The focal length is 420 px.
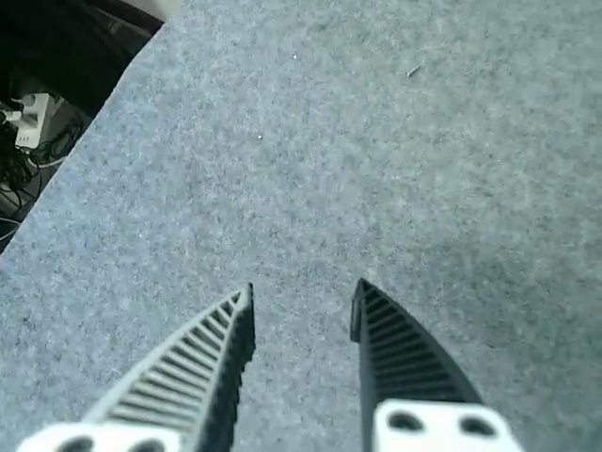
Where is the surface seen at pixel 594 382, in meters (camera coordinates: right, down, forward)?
(0.147, 0.078, 0.211)

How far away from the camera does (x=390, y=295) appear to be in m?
0.241

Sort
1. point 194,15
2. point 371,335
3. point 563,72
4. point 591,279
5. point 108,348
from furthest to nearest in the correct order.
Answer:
1. point 194,15
2. point 108,348
3. point 563,72
4. point 591,279
5. point 371,335

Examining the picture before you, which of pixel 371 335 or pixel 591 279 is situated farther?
pixel 591 279

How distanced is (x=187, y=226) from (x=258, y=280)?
0.196 feet

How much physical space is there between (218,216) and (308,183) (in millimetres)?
61

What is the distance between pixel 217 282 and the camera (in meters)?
0.265

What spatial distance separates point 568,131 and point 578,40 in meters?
0.057

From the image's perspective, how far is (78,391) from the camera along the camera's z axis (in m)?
0.271

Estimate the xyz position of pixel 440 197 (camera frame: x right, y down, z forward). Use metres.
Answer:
(0.082, -0.017, 0.246)

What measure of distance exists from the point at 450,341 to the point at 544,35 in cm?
18.8

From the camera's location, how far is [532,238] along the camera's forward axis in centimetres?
23.1

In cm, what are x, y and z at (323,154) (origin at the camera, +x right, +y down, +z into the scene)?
(1.5, -4.5, 26.6)

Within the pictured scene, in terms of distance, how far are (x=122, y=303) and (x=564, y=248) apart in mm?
263

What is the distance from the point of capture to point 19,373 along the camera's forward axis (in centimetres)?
28.2

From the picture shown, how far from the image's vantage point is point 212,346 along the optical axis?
0.100 m

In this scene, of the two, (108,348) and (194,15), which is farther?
(194,15)

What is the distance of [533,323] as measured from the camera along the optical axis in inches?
8.75

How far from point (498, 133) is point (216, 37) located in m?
0.196

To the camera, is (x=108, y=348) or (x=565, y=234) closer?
(x=565, y=234)

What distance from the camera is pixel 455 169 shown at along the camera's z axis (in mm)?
247

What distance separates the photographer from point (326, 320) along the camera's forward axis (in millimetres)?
247

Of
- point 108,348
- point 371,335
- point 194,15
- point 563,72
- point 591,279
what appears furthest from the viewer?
point 194,15
